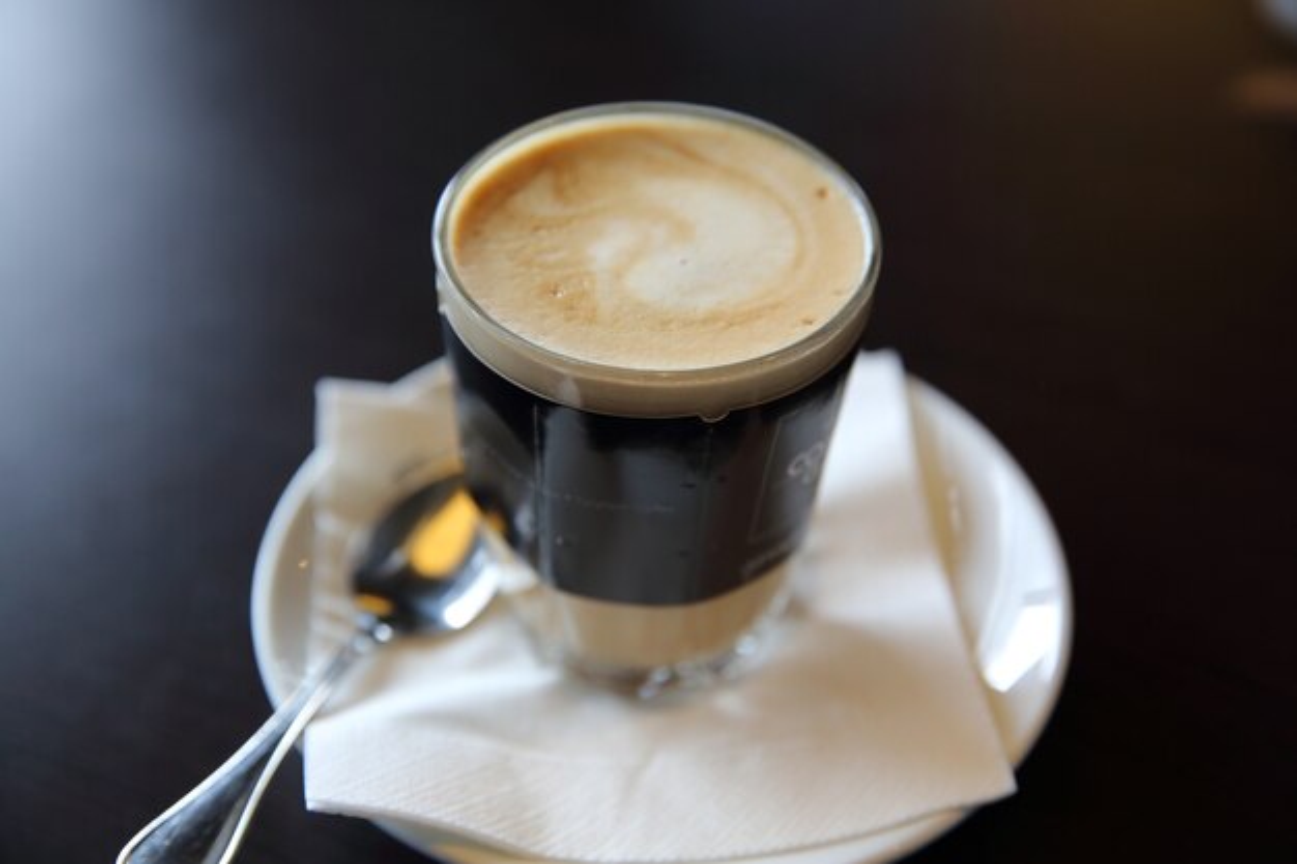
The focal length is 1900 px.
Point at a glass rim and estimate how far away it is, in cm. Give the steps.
Position in the image: (635, 371)
Edge pixels: (431, 239), (879, 268)
Size in the image = sqrt((879 - 431)^2 + (268 - 239)^2) = 449 px
Actual size ≈ 7.8 cm
Depth = focal length * actual size / size in the image = 1900 * 7.8 / 449 = 33.0 cm
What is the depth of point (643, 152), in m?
0.375
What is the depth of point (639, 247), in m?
0.353
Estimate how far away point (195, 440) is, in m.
0.421
